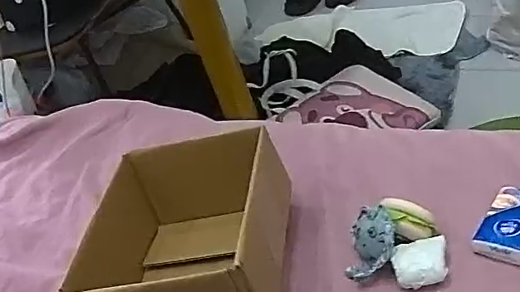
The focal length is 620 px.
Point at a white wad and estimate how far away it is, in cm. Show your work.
Location: (419, 263)
Opposite edges: (393, 271), (445, 257)
Apparent size = sqrt((445 - 393)^2 + (271 - 257)^2) = 54 px
Actual size: about 4.3 cm
Distance = focal length * actual size / apparent size = 620 * 4.3 / 54 = 49.4 cm
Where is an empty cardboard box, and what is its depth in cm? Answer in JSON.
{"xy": [185, 251], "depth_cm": 57.8}
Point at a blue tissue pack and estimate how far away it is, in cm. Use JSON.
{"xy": [507, 227], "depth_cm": 48.8}
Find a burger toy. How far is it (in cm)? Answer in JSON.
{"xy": [412, 218], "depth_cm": 49.6}
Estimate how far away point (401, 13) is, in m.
1.812
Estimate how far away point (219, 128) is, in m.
0.733
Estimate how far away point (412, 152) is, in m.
0.613
